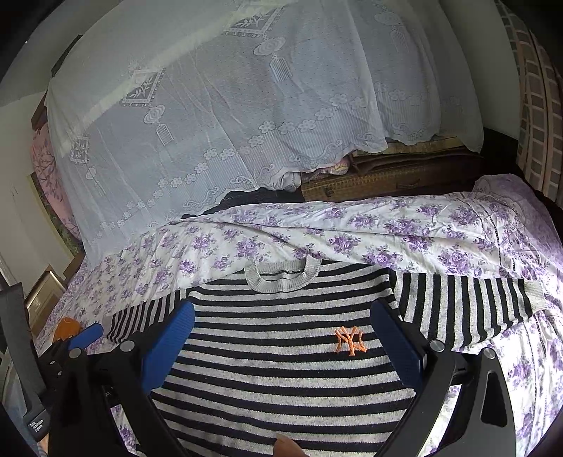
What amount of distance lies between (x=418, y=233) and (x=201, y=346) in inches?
17.80

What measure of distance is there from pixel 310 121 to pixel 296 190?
239 mm

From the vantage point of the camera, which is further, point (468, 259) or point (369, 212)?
point (369, 212)

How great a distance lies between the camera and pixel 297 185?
0.702 m

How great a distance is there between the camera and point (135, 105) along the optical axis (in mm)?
528

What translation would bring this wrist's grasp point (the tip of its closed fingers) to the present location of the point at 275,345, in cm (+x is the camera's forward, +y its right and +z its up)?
(17.3, -1.4, -12.9)

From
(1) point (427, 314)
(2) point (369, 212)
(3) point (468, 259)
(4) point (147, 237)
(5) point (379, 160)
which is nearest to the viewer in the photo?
(1) point (427, 314)

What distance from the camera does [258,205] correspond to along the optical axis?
0.652 m

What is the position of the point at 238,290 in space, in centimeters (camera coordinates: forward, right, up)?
(42.3, -9.2, -10.8)

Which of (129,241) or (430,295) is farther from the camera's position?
(129,241)

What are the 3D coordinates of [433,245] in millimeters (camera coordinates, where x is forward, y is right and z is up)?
(346, 292, -17)

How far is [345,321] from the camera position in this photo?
1.009ft

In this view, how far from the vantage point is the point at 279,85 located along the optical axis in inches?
20.05

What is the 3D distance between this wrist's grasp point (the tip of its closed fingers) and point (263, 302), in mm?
269

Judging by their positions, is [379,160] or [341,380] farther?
[379,160]

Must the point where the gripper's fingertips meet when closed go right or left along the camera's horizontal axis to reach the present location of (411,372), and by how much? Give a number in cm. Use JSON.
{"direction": "right", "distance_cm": 4.9}

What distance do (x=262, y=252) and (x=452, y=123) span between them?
0.754 m

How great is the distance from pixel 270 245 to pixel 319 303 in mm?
205

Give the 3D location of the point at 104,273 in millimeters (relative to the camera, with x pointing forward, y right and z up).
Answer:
(663, -757, -151)

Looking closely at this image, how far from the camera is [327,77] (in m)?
0.467

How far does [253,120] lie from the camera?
23.17 inches

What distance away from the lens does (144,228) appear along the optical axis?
2.636 ft

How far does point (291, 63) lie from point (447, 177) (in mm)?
619

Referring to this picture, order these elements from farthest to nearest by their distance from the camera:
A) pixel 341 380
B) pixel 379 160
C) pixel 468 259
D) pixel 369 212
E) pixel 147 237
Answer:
1. pixel 147 237
2. pixel 379 160
3. pixel 369 212
4. pixel 468 259
5. pixel 341 380

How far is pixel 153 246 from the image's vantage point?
66.5cm

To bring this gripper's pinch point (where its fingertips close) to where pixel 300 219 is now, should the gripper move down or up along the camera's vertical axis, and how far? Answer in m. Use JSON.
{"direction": "up", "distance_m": 0.078}

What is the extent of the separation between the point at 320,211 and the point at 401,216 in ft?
0.627
